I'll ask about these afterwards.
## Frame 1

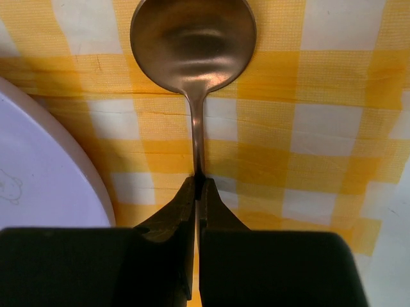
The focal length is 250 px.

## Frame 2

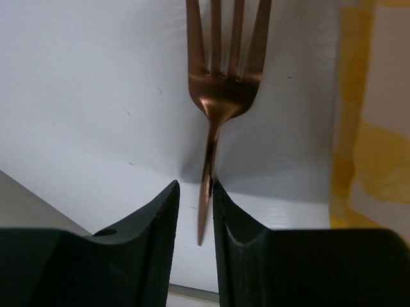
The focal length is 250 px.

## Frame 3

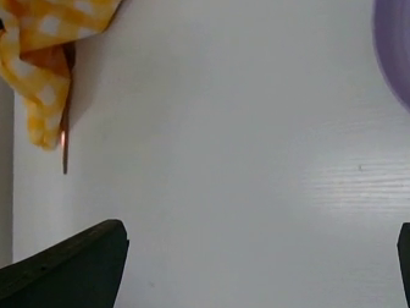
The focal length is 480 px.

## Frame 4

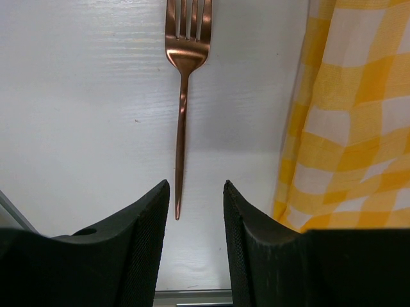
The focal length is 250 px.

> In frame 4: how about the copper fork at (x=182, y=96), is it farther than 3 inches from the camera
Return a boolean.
True
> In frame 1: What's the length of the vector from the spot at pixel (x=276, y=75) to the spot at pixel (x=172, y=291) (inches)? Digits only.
3.5
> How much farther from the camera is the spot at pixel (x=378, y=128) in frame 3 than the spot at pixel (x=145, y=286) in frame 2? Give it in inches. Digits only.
11.8
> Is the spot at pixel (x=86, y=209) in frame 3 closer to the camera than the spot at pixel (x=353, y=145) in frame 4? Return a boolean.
False
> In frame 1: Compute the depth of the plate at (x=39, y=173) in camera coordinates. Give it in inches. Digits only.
6.3
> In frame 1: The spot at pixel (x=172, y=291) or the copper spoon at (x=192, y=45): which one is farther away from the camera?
copper spoon at (x=192, y=45)
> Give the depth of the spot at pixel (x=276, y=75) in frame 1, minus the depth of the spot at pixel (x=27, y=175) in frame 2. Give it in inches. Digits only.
-4.2
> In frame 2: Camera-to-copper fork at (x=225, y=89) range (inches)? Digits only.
3.7
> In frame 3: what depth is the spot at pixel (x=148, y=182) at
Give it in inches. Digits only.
23.2
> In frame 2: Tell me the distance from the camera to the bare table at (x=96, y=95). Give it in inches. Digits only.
4.6
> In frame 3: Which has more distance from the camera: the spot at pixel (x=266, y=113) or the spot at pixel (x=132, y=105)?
spot at pixel (x=132, y=105)
